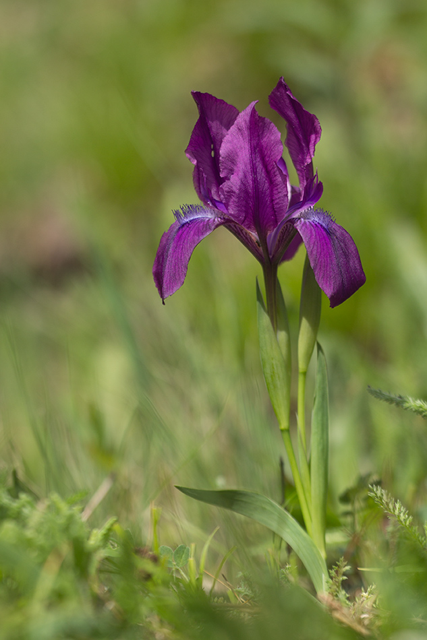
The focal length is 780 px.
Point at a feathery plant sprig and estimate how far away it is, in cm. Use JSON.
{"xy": [396, 513], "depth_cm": 20.7}
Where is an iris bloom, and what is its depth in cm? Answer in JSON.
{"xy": [258, 197], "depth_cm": 21.9}
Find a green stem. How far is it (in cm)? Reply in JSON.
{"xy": [303, 436], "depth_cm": 22.7}
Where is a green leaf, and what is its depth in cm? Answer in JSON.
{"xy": [320, 451], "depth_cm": 22.7}
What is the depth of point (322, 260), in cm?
20.8
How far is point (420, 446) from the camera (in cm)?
29.7
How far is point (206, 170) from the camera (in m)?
0.226
